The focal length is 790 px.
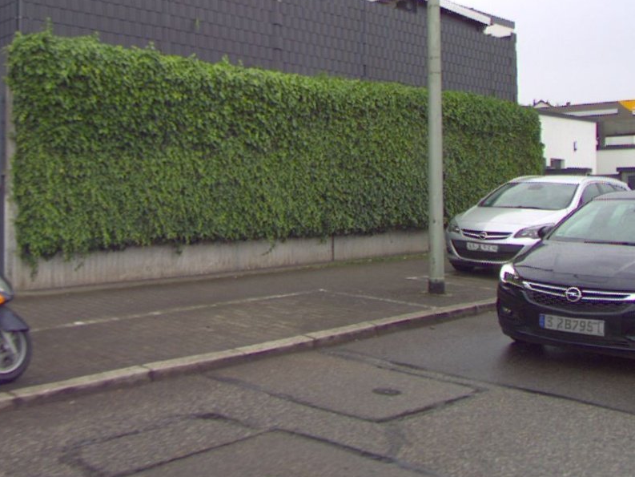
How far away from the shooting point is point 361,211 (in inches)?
554

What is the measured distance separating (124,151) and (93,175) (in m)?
0.58

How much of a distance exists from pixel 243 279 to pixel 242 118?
2.27 m

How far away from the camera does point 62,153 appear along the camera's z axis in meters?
9.20

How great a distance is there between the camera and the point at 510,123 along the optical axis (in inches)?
713

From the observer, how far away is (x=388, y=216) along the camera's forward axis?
14.8 m

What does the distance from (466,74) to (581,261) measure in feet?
37.6

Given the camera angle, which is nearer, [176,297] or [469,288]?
[176,297]

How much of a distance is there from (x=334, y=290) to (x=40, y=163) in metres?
3.91

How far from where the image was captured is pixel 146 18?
11008 mm

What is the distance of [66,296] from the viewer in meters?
8.90

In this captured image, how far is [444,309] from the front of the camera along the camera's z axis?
361 inches

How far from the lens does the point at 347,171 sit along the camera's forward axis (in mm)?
13674

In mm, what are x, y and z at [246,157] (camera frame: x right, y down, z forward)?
(-1033, -1135, 11665)

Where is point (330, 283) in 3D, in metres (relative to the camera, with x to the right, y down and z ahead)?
(0.14, 0.56, 10.86)

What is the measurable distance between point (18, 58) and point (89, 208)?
196cm

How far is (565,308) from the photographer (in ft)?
23.7

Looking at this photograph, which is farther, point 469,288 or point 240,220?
point 240,220

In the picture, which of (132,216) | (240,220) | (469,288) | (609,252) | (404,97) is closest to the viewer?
(609,252)

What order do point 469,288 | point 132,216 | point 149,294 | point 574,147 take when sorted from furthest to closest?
point 574,147 > point 469,288 > point 132,216 > point 149,294

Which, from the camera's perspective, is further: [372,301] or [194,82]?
[194,82]

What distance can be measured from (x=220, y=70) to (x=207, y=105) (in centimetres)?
58

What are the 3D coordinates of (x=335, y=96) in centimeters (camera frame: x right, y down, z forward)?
(28, -225, 1333)
